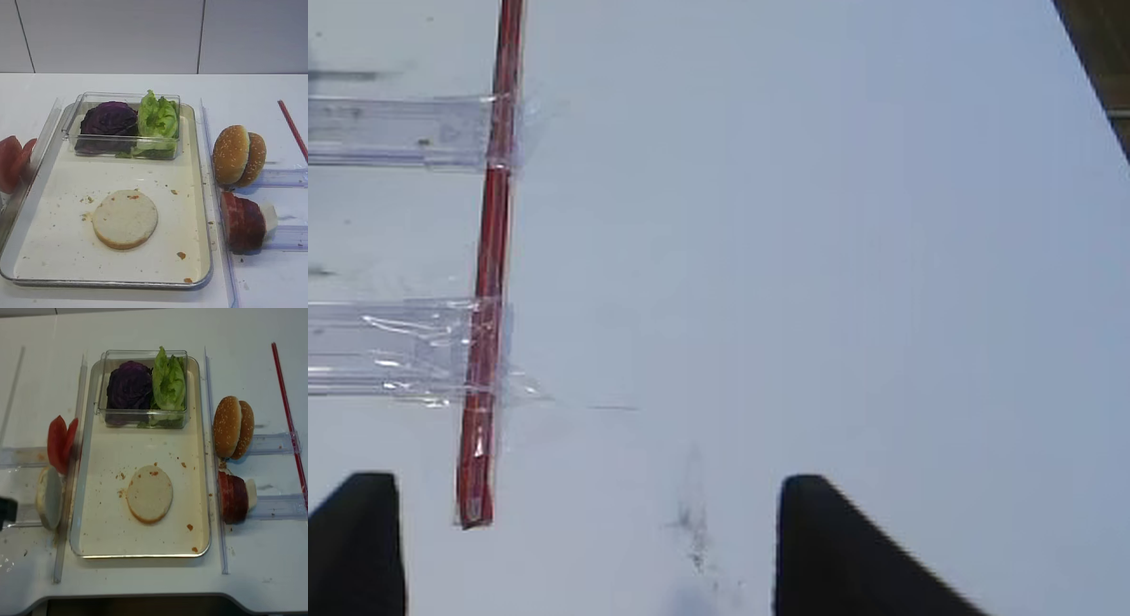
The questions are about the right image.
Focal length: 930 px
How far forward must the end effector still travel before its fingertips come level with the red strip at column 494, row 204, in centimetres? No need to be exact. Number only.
24
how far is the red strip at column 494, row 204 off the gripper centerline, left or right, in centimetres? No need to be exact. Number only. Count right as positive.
-3
